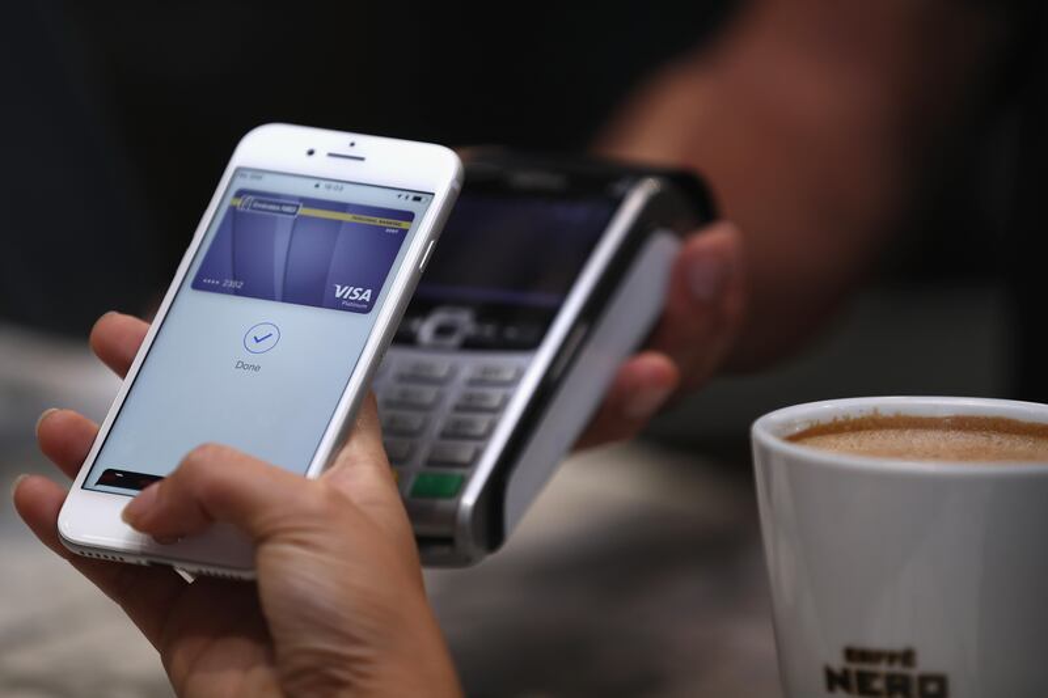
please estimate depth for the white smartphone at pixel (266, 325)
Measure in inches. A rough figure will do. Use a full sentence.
Along the camera's viewing axis, the white smartphone at pixel (266, 325) is 21 in out.
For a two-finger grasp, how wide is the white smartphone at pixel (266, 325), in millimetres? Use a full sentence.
A grasp on the white smartphone at pixel (266, 325) requires a jaw opening of about 64 mm.
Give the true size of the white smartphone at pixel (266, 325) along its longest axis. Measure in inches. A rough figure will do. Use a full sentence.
The longest visible dimension of the white smartphone at pixel (266, 325) is 6 in.
